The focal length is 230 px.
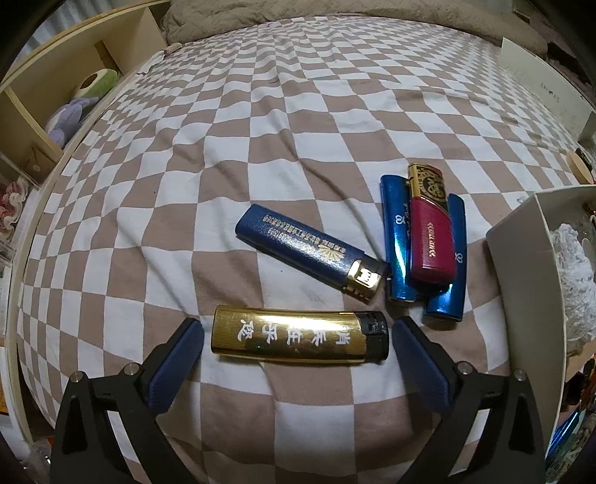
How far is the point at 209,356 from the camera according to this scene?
96mm

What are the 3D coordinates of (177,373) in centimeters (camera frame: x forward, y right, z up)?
(7.5, -4.8, -4.8)

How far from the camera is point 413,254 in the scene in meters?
0.10

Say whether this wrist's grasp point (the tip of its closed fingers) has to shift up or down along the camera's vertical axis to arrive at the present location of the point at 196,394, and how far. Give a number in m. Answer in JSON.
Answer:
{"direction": "down", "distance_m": 0.032}

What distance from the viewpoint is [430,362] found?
66 mm

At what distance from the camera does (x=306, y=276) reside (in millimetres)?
110

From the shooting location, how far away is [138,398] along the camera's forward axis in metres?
0.05

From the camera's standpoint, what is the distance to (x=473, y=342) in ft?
0.28

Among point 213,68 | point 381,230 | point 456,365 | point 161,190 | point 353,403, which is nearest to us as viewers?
point 456,365

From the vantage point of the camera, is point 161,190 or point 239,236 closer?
point 239,236

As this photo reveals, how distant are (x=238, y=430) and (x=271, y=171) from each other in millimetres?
152

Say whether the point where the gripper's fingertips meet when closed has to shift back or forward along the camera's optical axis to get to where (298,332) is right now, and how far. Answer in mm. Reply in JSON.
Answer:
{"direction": "back", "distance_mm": 39}

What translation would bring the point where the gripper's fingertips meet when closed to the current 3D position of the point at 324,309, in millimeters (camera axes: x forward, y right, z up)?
(-29, 13, 10)

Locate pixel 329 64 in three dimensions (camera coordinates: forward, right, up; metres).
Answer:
(0.245, 0.049, 0.276)

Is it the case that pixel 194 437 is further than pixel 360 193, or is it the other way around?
pixel 360 193

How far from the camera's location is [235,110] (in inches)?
7.73

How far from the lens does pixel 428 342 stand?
7.6 centimetres

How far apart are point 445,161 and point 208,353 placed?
0.671 feet

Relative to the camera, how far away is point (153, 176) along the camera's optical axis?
0.530 feet

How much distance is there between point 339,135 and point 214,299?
0.484 feet

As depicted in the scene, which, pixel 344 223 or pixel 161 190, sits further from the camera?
pixel 161 190

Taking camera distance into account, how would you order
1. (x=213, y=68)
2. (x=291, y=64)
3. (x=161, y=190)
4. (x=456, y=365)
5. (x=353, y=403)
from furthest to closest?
(x=213, y=68) → (x=291, y=64) → (x=161, y=190) → (x=353, y=403) → (x=456, y=365)

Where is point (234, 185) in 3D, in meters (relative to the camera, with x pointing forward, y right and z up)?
(0.143, -0.041, 0.046)

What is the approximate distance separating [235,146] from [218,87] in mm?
172

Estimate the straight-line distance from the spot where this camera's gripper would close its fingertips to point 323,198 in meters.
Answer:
0.07

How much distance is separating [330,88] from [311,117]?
0.07m

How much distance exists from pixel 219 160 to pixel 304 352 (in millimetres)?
145
